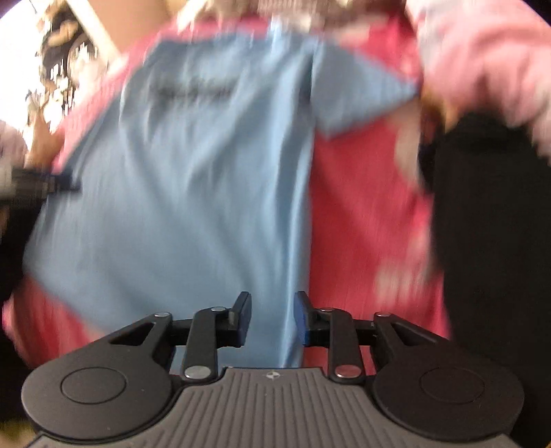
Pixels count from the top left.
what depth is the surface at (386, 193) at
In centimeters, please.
23.0
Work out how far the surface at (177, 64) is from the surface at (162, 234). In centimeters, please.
36.6
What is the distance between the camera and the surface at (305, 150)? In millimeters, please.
245
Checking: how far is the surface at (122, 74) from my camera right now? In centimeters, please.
43.3
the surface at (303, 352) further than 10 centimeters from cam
Yep.
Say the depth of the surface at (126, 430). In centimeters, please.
3.4
